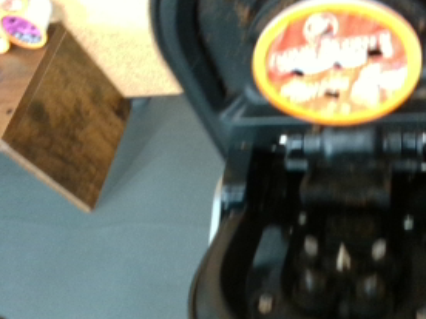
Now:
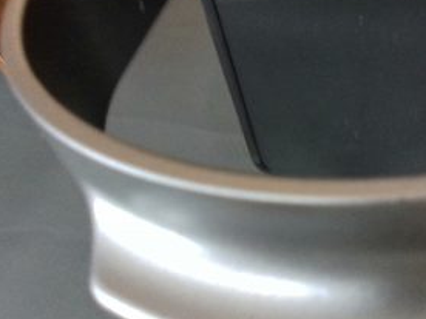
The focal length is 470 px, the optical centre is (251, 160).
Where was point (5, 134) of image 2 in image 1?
[56, 238]
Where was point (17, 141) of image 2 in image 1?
[68, 244]
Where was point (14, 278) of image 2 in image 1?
out of view
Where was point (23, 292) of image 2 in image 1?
out of view
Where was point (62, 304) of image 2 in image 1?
out of view
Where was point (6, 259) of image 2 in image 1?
out of view
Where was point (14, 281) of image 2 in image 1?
out of view
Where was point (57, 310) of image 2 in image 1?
out of view
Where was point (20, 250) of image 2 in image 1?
out of view
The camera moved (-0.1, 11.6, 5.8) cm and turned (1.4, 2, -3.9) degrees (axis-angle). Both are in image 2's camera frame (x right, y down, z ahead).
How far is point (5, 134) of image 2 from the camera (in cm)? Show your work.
Same point in image 1: (56, 238)
Lens distortion: small
With the camera's turn undone = (56, 238) rotated by (-1.4, -2, 3.9) degrees = (30, 237)
Disparity in y = 237 - 134 = 103 px
Pixels from centre = 237 - 160 = 77 px
Depth = (focal length × move down - pixels from centre × move ahead) / disparity = (470 × 11.6 - 77 × 5.8) / 103 = (5452 - 446.6) / 103 = 5005.4 / 103 = 48.6 cm
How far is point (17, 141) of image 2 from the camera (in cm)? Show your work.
Same point in image 1: (68, 244)
Lens distortion: small
With the camera's turn undone = (68, 244) rotated by (-1.4, -2, 3.9) degrees = (42, 244)
Disparity in y = 244 - 141 = 103 px
Pixels from centre = 244 - 160 = 84 px
Depth = (focal length × move down - pixels from centre × move ahead) / disparity = (470 × 11.6 - 84 × 5.8) / 103 = (5452 - 487.2) / 103 = 4964.8 / 103 = 48.2 cm
